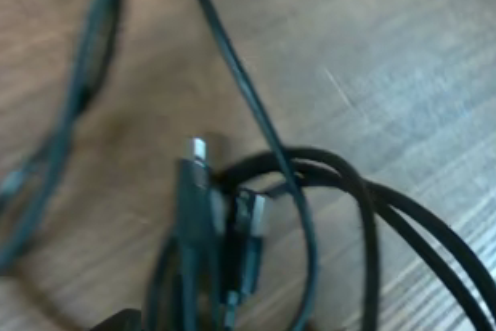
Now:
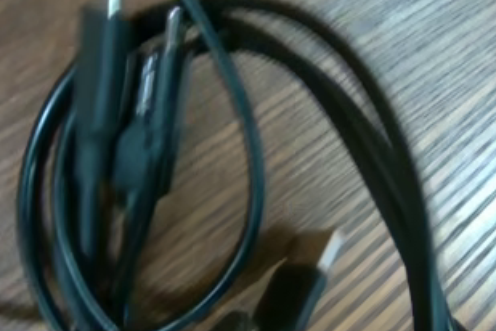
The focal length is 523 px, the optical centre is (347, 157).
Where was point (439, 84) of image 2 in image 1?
[444, 201]
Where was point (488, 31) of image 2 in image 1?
[482, 158]
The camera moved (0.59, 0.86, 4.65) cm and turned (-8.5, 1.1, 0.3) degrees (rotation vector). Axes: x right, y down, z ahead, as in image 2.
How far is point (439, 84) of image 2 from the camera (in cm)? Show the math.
In image 1: (444, 201)
Lens distortion: small
Corrected for the turn = (444, 201) rotated by (8.5, -1.1, -0.3) degrees = (434, 123)
Parallax in y = 123 − 84 = 39 px
Pixels from centre = 123 − 157 = -34 px
Depth = (focal length × move down − pixels from centre × move ahead) / parallax = (523 × 0.86 − (-34) × 4.65) / 39 = (449.78 − (-158.1)) / 39 = 607.88 / 39 = 15.6 cm
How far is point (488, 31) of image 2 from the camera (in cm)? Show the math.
In image 1: (482, 158)
Lens distortion: small
Corrected for the turn = (482, 158) rotated by (8.5, -1.1, -0.3) degrees = (473, 79)
Parallax in y = 79 − 31 = 48 px
Pixels from centre = 79 − 157 = -78 px
Depth = (focal length × move down − pixels from centre × move ahead) / parallax = (523 × 0.86 − (-78) × 4.65) / 48 = (449.78 − (-362.7)) / 48 = 812.48 / 48 = 16.9 cm
